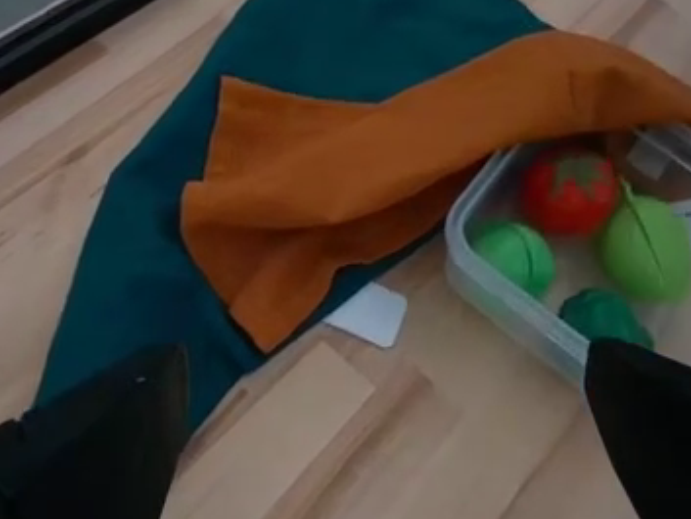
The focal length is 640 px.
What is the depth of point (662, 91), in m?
0.37
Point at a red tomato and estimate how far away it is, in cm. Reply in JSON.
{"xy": [570, 196], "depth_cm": 37.3}
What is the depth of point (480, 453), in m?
0.35
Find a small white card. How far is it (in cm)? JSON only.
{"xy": [370, 314], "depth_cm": 37.2}
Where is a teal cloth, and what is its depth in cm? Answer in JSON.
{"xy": [374, 14], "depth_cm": 46.3}
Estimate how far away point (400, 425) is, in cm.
35.1
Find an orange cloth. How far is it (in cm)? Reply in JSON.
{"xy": [335, 177], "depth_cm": 36.0}
